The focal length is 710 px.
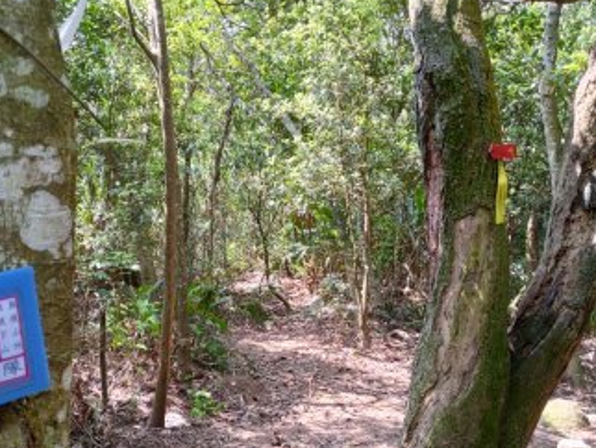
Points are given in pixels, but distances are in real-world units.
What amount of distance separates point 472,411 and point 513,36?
6.19 meters

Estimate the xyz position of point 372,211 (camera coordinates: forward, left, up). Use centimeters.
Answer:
(775, -80, 13)

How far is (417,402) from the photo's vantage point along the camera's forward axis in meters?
3.05

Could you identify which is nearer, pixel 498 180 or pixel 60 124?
pixel 60 124

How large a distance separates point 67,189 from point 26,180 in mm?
73

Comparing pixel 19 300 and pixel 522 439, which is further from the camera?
pixel 522 439

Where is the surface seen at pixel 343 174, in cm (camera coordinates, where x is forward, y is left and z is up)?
(734, -45, 50)

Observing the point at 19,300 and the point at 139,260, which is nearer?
the point at 19,300

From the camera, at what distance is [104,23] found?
6.56m

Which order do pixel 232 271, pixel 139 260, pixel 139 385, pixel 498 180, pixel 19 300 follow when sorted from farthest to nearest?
pixel 232 271 → pixel 139 260 → pixel 139 385 → pixel 498 180 → pixel 19 300

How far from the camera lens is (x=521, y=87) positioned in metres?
7.93

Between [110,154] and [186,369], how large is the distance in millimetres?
2334

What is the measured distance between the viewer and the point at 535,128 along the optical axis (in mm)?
8700

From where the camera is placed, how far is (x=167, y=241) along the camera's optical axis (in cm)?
489

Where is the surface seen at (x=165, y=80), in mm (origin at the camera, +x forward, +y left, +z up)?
(4854, 919, 989)

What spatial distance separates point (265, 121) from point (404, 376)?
4.11 m

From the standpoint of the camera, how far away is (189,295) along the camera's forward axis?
7.04 m

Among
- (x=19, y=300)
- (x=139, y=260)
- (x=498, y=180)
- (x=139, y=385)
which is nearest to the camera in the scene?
(x=19, y=300)

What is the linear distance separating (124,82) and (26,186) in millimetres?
6281

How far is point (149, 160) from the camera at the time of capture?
7.33m

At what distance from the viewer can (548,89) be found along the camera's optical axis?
6.62 m

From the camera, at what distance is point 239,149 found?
9.97 meters

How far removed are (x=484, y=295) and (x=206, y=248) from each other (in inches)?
236
